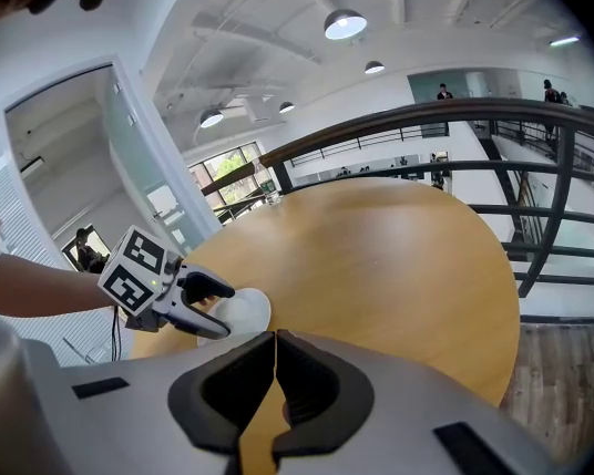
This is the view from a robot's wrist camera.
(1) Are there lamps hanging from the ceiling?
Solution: Yes, there are.
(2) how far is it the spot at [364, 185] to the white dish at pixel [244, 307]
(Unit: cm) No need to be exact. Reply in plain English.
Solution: About 58 cm, straight-line.
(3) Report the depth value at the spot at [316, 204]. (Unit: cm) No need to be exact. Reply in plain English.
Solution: 61 cm.
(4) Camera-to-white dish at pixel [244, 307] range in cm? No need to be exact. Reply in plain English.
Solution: I'd say 28 cm.
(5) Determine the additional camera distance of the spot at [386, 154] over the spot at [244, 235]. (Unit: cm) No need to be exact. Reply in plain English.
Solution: By about 445 cm.
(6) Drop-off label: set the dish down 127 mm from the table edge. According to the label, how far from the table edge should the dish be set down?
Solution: 127 mm
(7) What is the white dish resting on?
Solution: The white dish is on the wooden table.
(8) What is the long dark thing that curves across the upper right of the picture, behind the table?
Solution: A railing
